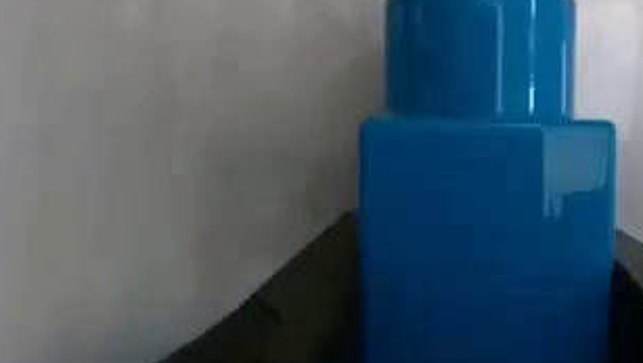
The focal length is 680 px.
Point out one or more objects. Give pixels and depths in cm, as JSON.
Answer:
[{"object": "single blue block", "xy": [484, 259], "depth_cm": 8.1}]

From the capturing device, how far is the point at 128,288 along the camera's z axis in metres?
0.13

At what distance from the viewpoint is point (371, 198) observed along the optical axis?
84 millimetres

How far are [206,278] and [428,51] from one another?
63mm

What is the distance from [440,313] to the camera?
0.08 metres

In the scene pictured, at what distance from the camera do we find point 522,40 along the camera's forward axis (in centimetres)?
8.4

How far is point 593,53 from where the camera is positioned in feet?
0.36

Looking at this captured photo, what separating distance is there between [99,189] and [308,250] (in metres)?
0.06

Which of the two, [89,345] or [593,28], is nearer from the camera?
[593,28]

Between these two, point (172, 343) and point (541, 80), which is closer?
point (541, 80)

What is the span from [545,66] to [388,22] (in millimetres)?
24

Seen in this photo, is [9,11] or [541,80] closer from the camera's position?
[541,80]

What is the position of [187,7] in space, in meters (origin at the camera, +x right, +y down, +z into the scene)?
(-0.023, -0.031, 0.122)

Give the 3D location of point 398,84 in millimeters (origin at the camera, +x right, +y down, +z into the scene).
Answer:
(11, -13, 93)

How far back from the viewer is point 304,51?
0.389 ft

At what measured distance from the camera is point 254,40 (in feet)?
0.39

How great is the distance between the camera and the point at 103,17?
125 mm
